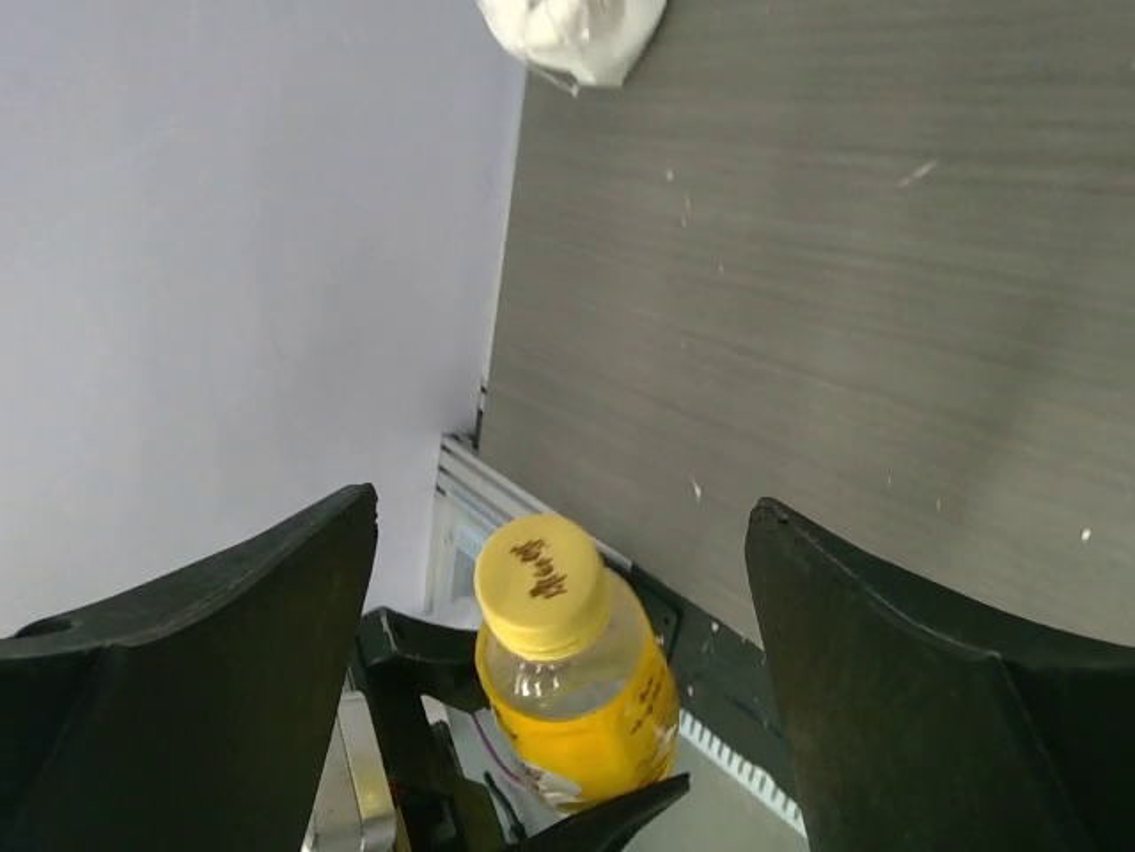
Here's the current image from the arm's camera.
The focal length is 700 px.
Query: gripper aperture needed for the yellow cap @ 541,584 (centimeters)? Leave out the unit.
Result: 3.0
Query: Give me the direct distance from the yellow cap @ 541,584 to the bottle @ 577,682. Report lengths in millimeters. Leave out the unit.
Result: 42
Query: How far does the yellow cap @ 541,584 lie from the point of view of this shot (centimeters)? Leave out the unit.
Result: 16.2
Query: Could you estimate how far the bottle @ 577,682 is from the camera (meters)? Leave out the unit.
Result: 0.187
